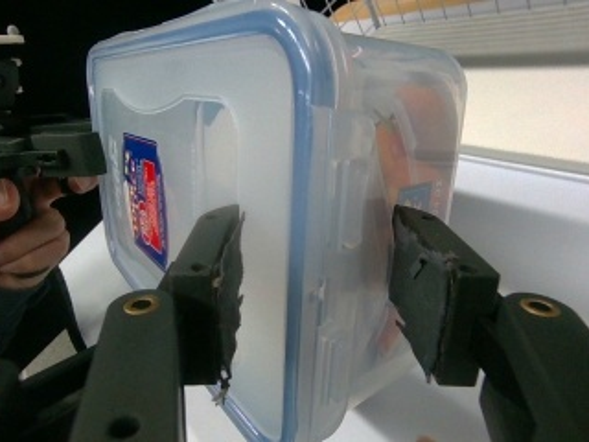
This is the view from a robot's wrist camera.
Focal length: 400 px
The Euclidean distance from pixel 531,96 to the box near 254,118 measures 25.0 cm.
The Euclidean distance from pixel 107,153 to pixel 247,24 measures 16.9 cm.
The Euclidean distance from pixel 422,223 to pixel 418,89 measures 4.0 cm.
The Euclidean distance from pixel 569,256 to pixel 319,34 measures 19.3 cm.
Seen from the camera, of pixel 319,34 and pixel 418,89 the further one is pixel 418,89.
From where the picture was taken, pixel 107,153 is about 22.7 cm away.
Given the box near 254,118 and pixel 569,256, the farther one from the lens is pixel 569,256.
Pixel 247,24 is at a depth of 9.0 cm.
